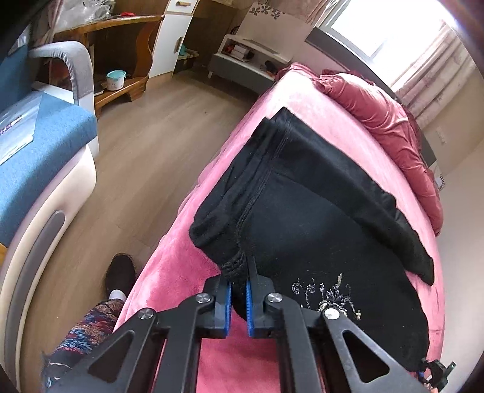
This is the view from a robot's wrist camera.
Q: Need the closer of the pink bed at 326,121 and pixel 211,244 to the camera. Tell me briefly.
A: pixel 211,244
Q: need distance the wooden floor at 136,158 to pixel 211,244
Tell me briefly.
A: I get 73.4 cm.
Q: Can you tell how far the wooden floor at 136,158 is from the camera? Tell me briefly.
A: It's 68.4 cm away.
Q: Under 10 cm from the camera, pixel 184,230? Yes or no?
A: No.
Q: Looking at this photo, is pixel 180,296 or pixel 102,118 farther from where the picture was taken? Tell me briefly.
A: pixel 102,118
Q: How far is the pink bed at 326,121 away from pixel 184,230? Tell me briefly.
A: approx 50.2 cm
